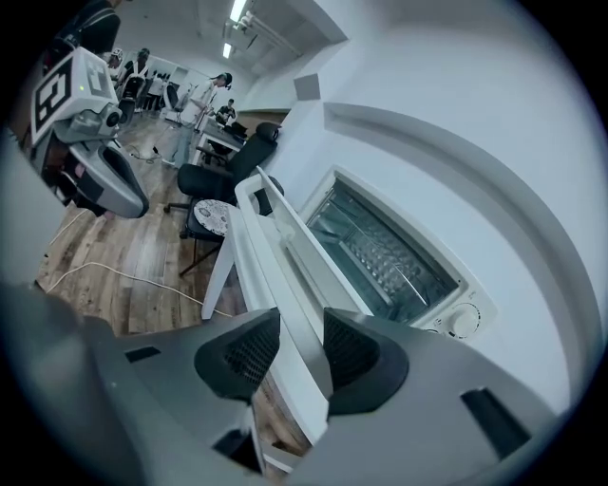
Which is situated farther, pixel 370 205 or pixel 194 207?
pixel 194 207

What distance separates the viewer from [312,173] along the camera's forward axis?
1023mm

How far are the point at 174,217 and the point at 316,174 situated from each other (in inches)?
52.69

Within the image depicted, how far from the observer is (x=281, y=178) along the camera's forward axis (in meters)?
1.14

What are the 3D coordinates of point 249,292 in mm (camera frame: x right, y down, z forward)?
(-100, 98, 247)

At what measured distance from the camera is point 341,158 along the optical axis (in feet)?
2.82

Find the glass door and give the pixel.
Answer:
(381, 250)

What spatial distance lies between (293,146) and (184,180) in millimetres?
862

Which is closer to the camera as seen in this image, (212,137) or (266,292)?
(266,292)

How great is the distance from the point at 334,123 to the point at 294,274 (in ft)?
3.94

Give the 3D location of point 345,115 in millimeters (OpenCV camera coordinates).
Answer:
(309, -916, 829)

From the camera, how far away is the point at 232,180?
41.98 inches

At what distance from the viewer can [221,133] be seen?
5.554ft

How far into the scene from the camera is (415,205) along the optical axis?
0.55 metres

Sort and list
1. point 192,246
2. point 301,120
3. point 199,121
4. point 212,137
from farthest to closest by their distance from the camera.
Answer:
point 199,121
point 212,137
point 192,246
point 301,120

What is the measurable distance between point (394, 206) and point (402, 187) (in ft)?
1.75

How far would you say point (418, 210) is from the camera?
53.8 centimetres

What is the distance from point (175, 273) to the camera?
30.88 inches
